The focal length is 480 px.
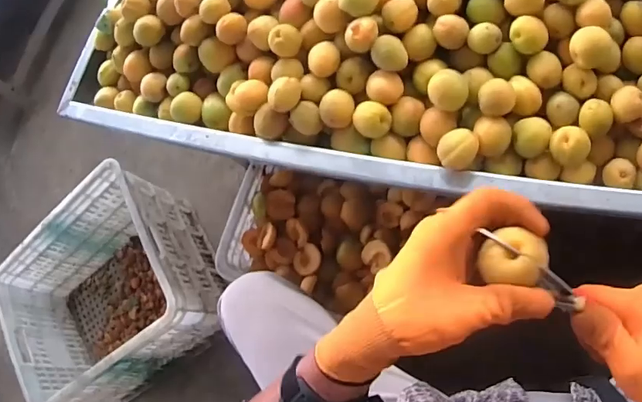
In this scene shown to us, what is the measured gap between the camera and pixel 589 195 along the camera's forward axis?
1.401ft

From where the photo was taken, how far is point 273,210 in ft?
2.509

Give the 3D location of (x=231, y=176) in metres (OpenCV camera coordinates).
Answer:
(-0.209, -0.051, 1.094)

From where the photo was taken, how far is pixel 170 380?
102.4cm

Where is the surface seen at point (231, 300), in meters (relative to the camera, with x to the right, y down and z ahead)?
(-0.119, 0.131, 0.605)

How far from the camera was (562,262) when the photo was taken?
32.92 inches

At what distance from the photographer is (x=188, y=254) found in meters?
0.946

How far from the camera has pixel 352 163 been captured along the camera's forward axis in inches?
20.38

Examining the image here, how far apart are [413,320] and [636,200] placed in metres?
0.315

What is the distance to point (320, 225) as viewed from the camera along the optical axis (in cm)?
75.7

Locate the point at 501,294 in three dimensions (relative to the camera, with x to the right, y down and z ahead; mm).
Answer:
(98, 55, 251)

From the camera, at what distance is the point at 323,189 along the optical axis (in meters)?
0.783

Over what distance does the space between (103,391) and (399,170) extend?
84.9 cm

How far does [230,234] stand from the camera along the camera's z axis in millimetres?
753
